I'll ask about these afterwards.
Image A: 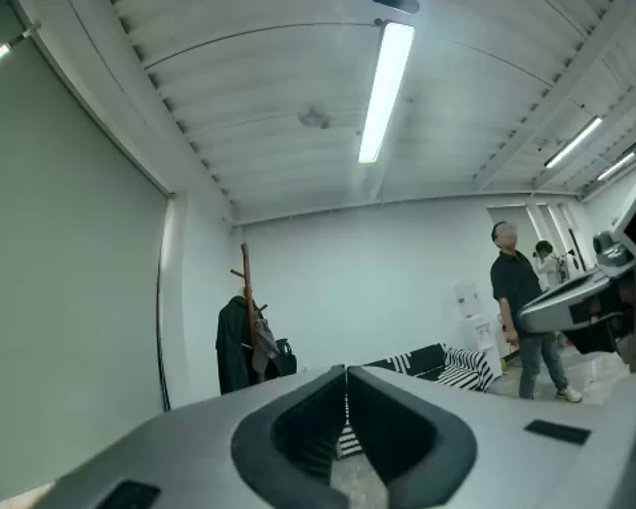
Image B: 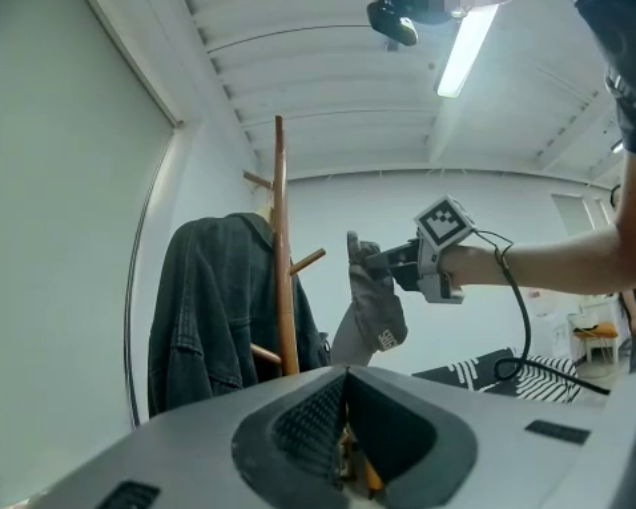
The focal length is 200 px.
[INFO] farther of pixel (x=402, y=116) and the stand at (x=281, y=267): pixel (x=402, y=116)
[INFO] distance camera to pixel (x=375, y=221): 2.0 m
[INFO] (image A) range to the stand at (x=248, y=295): 1.1 m
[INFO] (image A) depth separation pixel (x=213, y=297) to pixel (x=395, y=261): 0.6 m
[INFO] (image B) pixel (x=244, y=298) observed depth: 0.3 m
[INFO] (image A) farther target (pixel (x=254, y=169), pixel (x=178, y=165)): pixel (x=254, y=169)
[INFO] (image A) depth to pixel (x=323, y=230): 2.9 m
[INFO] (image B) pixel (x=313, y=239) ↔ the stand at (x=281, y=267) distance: 1.7 m
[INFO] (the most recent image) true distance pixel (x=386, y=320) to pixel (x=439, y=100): 2.2 m
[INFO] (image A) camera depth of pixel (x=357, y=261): 2.7 m
